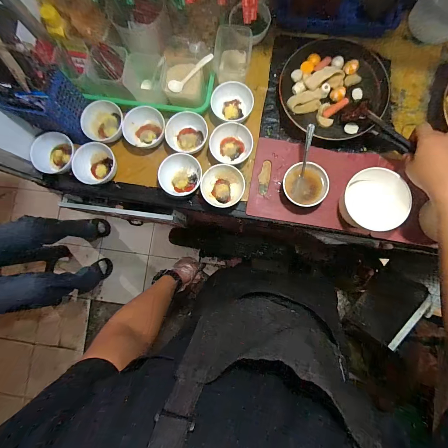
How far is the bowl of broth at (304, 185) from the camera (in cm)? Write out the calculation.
Opposite edges: (281, 184), (330, 184)
Real size: about 10.5 cm
Apparent size = 330 - 281 = 49 px
Focal length: about 260 px
Depth = focal length * real size / apparent size = 260 * 10.5 / 49 = 55.7 cm
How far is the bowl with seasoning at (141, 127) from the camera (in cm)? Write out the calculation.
Opposite edges: (121, 127), (165, 127)
Real size: about 9.9 cm
Apparent size = 165 - 121 = 44 px
Depth = focal length * real size / apparent size = 260 * 9.9 / 44 = 58.5 cm
